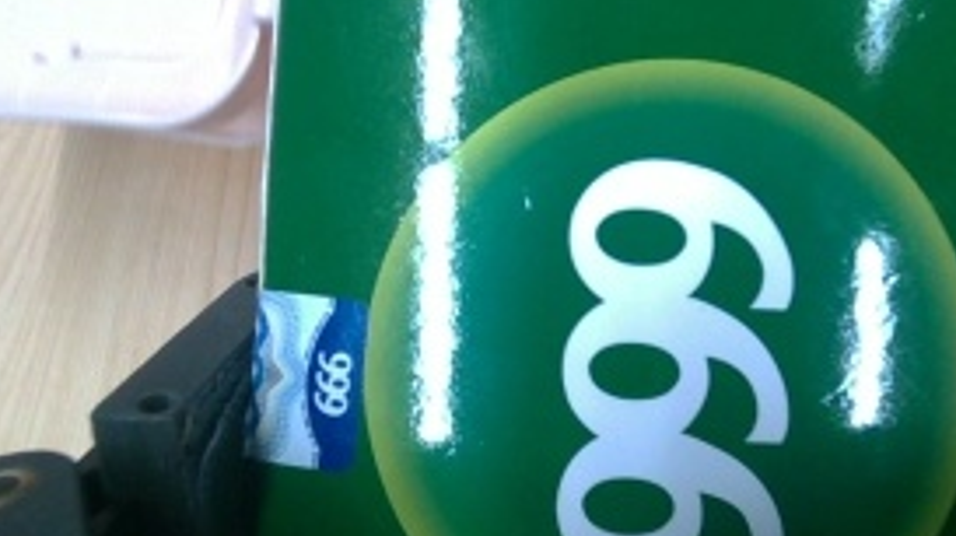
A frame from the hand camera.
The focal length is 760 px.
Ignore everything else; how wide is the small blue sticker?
approximately 0.4 in
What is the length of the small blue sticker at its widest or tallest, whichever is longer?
approximately 0.6 in
